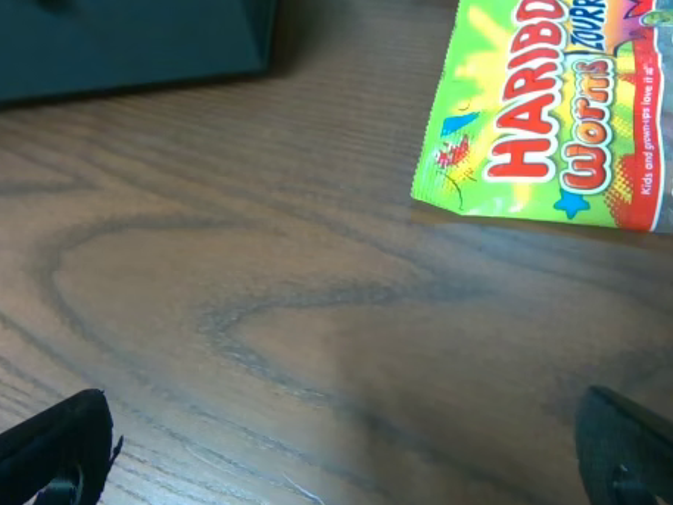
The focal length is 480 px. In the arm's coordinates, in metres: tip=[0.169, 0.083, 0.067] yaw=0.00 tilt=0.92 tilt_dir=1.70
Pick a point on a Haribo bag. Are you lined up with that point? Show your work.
Haribo bag: pixel (620, 119)
Spot straight below the gripper: (374, 458)
Error right in the image ≈ 0.102 m
Error up in the image ≈ 0.119 m
Image right, in the arm's axes = (cos(yaw), sin(yaw)) = (cos(0.00), sin(0.00)) = (1.000, 0.000)
Image up, in the arm's axes = (-sin(yaw), cos(yaw)) = (0.000, 1.000)
Move = error right · image right + error up · image up = 0.102 · (1.000, 0.000) + 0.119 · (0.000, 1.000) = (0.102, 0.119) m
New position = tip + move = (0.169, 0.083) + (0.102, 0.119) = (0.271, 0.202) m
Distance to move = √(0.102² + 0.119²) = 0.157 m
Lined up (within 0.02 m)? 0.157 ≥ 0.02, so no
